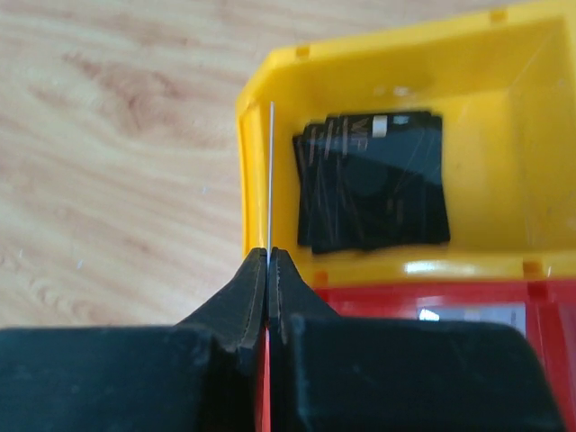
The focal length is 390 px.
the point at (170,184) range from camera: 11.6 inches
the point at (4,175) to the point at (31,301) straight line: 4.7 inches
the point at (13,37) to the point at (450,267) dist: 16.5 inches
